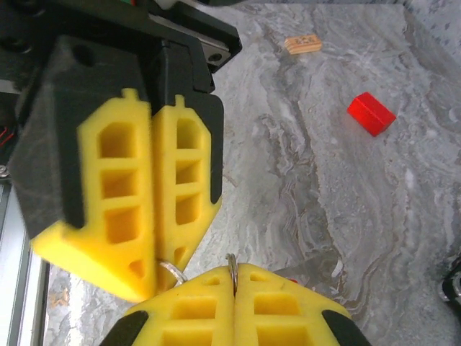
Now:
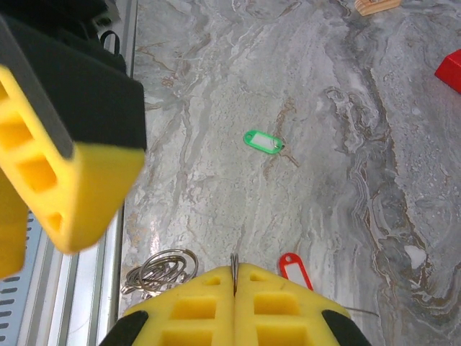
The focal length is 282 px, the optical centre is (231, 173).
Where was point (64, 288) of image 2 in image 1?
out of view
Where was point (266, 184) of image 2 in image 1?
hidden
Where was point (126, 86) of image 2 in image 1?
moved
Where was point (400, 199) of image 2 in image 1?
[322, 216]
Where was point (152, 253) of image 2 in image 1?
hidden
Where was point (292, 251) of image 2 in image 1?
hidden
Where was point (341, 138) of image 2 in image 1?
[274, 161]
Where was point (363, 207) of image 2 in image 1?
[292, 224]
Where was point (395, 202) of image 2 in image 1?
[318, 219]
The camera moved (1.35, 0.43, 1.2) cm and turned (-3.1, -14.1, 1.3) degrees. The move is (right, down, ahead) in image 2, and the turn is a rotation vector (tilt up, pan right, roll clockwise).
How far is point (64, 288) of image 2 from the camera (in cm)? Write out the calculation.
Same point in image 1: out of view, so can't triangulate
Depth ≈ 28.8 cm
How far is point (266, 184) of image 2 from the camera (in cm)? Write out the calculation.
Same point in image 1: hidden, so can't triangulate
Depth ≈ 31.8 cm
